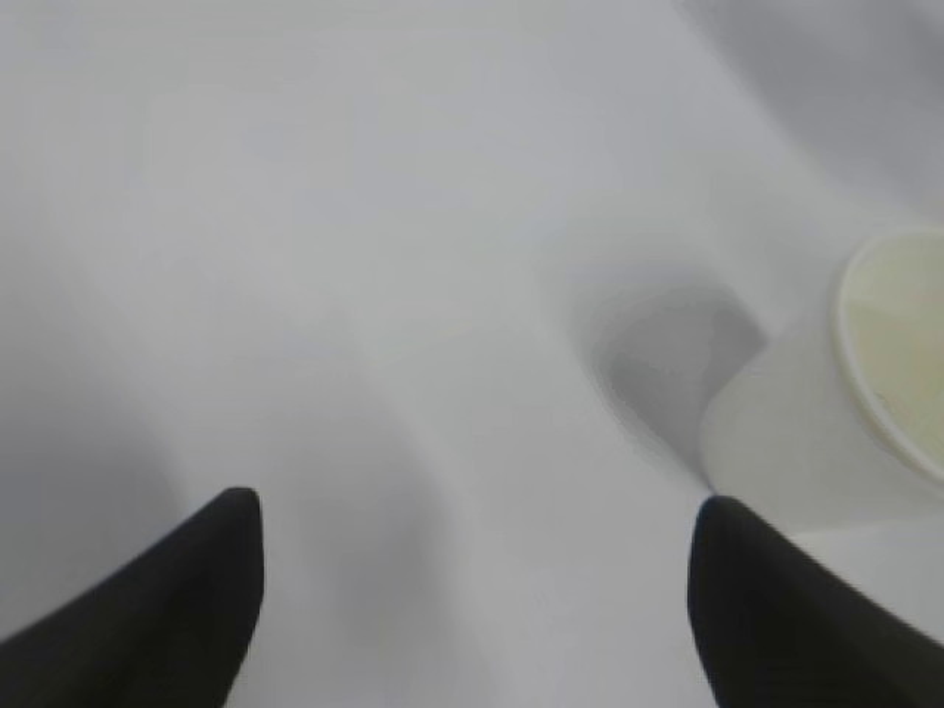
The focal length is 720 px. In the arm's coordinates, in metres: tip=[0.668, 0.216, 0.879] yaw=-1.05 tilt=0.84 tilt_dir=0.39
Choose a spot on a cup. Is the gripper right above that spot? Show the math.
Cup: pixel (823, 434)
Going straight down, the gripper lands at: (429, 592)
Offset right in the picture ≈ 0.093 m
Offset up in the picture ≈ 0.034 m
Picture right, in the arm's axes = (cos(yaw), sin(yaw)) = (cos(-1.05), sin(-1.05)) = (0.498, -0.867)
Picture up, in the arm's axes = (-sin(yaw), cos(yaw)) = (0.867, 0.498)
Move = offset right × picture right + offset up × picture up = 0.093 × (0.498, -0.867) + 0.034 × (0.867, 0.498) = (0.076, -0.064) m
Target = tip + move = (0.668, 0.216) + (0.076, -0.064) = (0.744, 0.152) m
Distance to move = √(0.076² + (-0.064)²) = 0.099 m
Lined up (within 0.02 m)? 0.099 ≥ 0.02, so no
